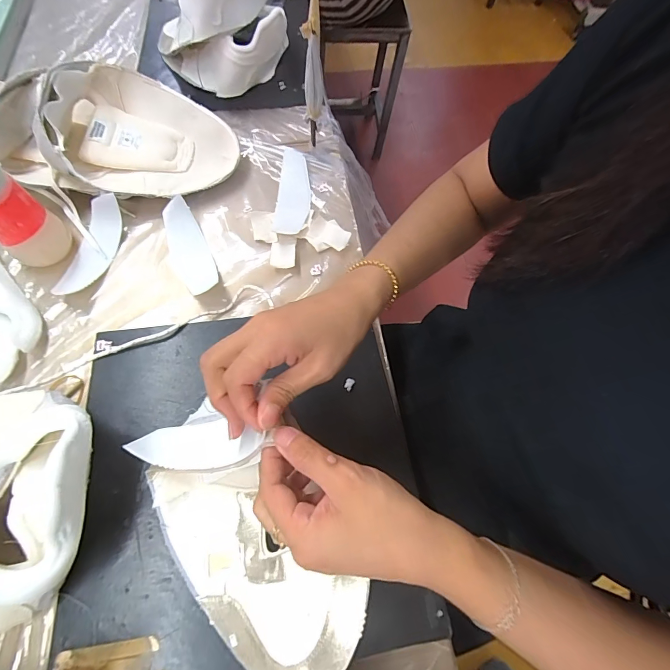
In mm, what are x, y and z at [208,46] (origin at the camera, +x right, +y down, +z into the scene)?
(-186, -425, 507)

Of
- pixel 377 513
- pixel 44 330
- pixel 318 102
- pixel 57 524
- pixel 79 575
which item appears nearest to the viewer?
pixel 377 513

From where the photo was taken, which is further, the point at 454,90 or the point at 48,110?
the point at 454,90

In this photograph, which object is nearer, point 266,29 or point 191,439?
point 191,439

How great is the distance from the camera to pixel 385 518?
0.698 ft

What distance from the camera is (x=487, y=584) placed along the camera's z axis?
0.693ft

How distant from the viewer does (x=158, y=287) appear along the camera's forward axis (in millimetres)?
438

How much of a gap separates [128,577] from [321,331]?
0.869 ft

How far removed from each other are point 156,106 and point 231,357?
0.45 metres

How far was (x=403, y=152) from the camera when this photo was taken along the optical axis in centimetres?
168.9

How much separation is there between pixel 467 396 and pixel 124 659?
0.36 m

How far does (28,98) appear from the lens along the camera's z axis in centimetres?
46.0

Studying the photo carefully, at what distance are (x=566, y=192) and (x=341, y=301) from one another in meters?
0.15

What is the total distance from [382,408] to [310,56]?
0.40m

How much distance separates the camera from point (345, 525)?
214 millimetres

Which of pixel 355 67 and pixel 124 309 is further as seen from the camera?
pixel 355 67

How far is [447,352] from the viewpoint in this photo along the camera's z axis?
1.490ft

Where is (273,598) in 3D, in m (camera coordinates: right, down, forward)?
(-0.047, 0.197, 0.297)

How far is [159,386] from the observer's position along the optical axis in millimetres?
373

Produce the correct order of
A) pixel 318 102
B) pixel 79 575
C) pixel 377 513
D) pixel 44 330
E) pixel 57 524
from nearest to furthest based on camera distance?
pixel 377 513, pixel 57 524, pixel 79 575, pixel 44 330, pixel 318 102

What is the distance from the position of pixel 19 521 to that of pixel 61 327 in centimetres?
21.1

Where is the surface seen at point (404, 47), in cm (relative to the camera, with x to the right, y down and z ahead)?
(21.8, -91.2, 111.7)

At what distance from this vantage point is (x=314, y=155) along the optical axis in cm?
52.6
